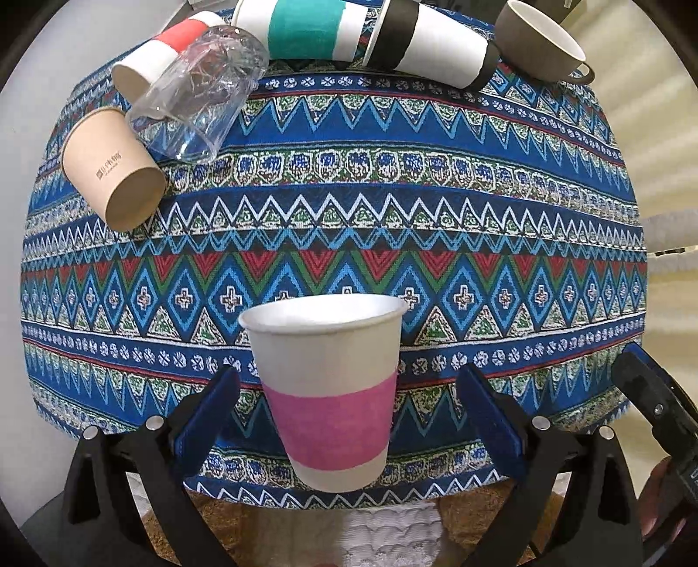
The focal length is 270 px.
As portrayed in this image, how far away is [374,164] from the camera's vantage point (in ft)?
0.527

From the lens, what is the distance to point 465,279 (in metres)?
0.163

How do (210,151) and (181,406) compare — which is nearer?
(181,406)

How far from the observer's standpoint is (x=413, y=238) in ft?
0.529

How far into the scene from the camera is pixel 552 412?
168mm

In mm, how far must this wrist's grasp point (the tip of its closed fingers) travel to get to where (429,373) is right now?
62

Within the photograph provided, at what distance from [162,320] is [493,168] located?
10.26 inches

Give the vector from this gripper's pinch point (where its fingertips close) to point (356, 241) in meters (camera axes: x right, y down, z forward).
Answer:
(0.004, -0.065, 0.029)

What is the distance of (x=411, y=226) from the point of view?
16.1cm

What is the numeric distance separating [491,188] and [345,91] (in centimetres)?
12.9

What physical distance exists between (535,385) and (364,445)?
6.06 inches

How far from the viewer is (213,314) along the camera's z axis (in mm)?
154

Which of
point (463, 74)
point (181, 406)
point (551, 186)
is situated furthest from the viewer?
point (551, 186)

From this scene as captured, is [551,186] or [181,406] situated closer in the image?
[181,406]

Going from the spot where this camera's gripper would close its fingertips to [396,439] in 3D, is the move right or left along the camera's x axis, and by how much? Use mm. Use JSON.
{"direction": "right", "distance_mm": 31}

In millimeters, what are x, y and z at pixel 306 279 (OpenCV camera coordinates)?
(-26, -8, 159)

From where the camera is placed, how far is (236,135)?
0.512 ft

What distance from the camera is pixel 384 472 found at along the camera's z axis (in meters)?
0.157

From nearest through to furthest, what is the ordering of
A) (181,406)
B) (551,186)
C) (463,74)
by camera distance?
(181,406) < (463,74) < (551,186)

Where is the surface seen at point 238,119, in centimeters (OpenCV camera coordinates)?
(-8.2, -12.7, 15.6)

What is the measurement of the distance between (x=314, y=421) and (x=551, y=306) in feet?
0.621

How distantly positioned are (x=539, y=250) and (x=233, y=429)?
10.10 inches

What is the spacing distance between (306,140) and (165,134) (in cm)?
11.6

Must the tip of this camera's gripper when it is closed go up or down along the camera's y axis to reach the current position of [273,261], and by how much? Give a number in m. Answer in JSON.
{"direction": "up", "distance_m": 0.053}

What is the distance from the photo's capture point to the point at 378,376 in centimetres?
10.0

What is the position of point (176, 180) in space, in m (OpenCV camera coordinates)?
(-0.126, -0.081, 0.154)
